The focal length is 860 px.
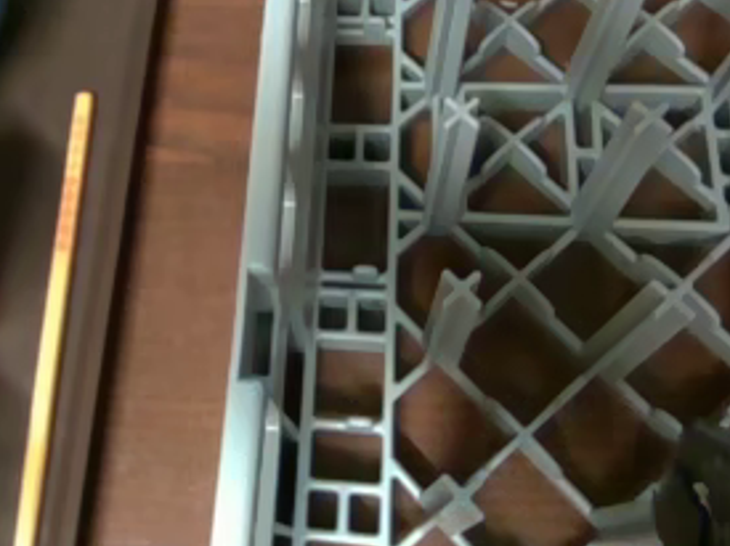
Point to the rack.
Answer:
(657,115)

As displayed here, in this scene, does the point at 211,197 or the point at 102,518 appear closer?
the point at 102,518

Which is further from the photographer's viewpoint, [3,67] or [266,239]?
[3,67]

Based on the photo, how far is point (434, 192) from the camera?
30.0 centimetres

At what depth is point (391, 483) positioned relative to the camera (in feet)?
0.97

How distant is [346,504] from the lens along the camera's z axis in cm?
29.3

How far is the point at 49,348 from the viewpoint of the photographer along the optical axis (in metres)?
0.32

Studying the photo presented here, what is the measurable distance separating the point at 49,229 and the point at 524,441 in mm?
197

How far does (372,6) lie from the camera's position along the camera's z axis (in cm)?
36.2

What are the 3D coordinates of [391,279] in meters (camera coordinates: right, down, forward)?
(0.008, 0.002, 0.317)

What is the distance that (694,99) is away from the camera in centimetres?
34.2

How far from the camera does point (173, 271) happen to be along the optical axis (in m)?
0.34

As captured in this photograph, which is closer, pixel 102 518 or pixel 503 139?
pixel 102 518

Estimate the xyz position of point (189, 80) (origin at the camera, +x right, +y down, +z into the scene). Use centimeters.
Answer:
(-7.6, -8.3, 36.3)

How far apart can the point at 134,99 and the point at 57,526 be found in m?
0.17

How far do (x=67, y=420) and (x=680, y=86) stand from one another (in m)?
0.26

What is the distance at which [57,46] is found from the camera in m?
0.37

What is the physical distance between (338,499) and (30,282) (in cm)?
14.6
